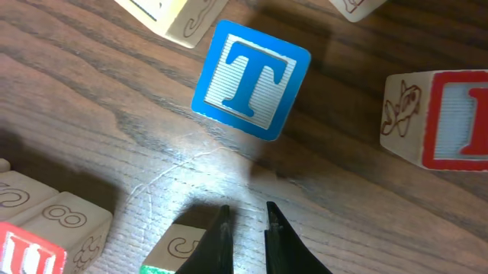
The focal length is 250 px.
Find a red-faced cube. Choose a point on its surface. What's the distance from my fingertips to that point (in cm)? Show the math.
Where the fingertips would meet: at (241, 226), depth ≈ 9.5 cm
Red-faced cube: at (435, 121), depth ≈ 7.1 cm
Ahead = object depth − fingertip depth = 7.1 − 9.5 = -2.4 cm
Right of the fingertips ≈ 5.7 cm
Down from the fingertips ≈ -3.9 cm
Straight-line distance = √(ahead² + right² + down²) = √((-2.4)² + 5.7² + (-3.9)²) = 7.3 cm
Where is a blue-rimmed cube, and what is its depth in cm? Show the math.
Location: (256, 65)
Edge pixels: (232, 126), (267, 34)
Size in the image = √((267 − 232)² + (126 − 34)²) = 98 px
True size ≈ 2.9 cm
Depth = focal length × true size / size in the image = 250 × 2.9 / 98 = 7.4 cm
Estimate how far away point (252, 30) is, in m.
0.073
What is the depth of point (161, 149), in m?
0.117
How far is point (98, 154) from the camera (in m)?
0.122
